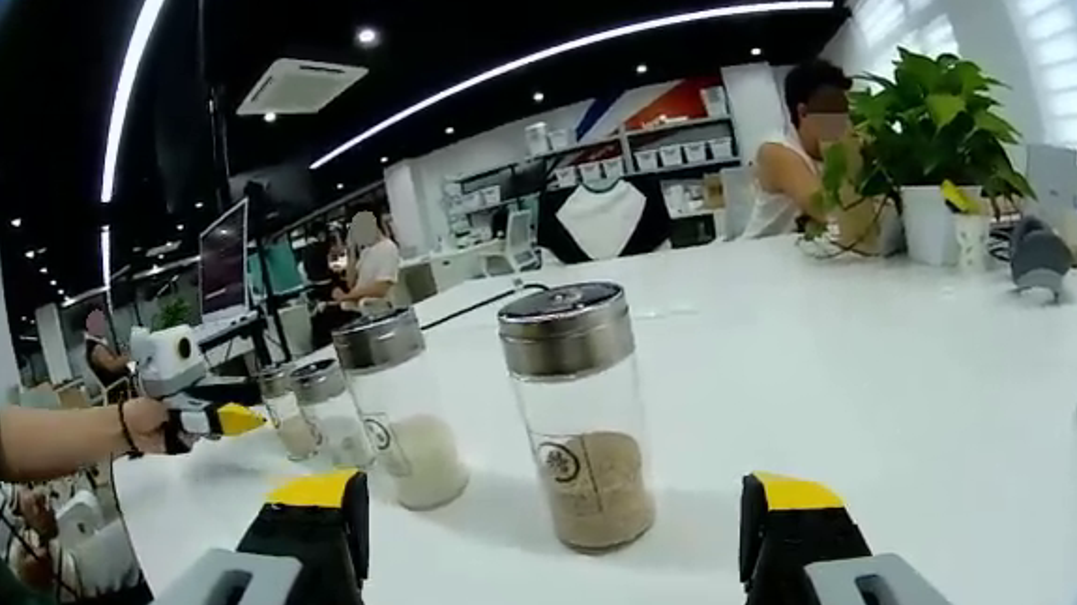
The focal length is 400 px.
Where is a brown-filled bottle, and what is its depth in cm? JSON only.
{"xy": [577, 414], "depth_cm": 14.8}
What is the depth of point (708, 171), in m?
4.301
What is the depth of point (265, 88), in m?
2.124
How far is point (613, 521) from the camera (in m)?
0.159
